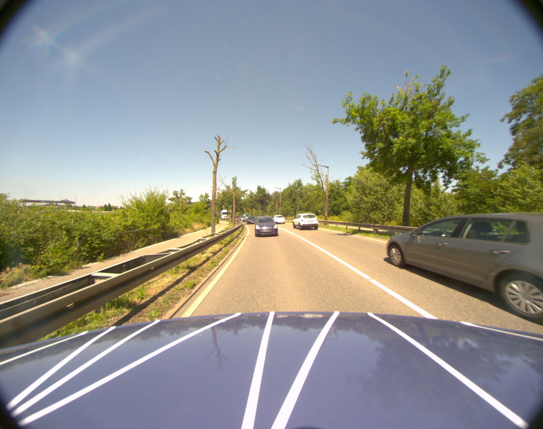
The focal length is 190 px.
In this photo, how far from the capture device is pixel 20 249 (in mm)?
4227

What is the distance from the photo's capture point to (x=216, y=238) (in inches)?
333

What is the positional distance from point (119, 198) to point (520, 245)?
12.9 meters

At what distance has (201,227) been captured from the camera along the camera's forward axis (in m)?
18.5

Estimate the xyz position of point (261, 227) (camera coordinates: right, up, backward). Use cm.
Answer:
(-77, -77, -1349)

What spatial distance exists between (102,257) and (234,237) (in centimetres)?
768

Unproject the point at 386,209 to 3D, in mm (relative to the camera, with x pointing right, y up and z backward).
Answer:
(11639, 732, -19538)

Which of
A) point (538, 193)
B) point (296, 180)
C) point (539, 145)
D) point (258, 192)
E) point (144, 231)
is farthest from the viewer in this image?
point (258, 192)

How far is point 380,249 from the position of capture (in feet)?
27.4

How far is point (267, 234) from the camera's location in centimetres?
1310

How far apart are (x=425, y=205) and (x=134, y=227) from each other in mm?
19339

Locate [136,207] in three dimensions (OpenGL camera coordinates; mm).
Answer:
(-6682, 445, -9370)

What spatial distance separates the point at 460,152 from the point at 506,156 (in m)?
12.6

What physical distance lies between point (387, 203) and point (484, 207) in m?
7.07

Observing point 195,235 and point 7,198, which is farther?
point 195,235

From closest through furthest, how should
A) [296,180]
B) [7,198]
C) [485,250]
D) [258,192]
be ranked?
[485,250] → [7,198] → [296,180] → [258,192]

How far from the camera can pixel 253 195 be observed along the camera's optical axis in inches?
2645

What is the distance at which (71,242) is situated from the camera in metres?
5.27

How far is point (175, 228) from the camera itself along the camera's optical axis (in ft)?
43.1

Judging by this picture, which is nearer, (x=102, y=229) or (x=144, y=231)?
(x=102, y=229)

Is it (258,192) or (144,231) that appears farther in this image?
(258,192)

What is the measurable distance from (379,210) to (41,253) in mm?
24865

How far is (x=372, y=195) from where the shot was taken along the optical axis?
73.7 ft
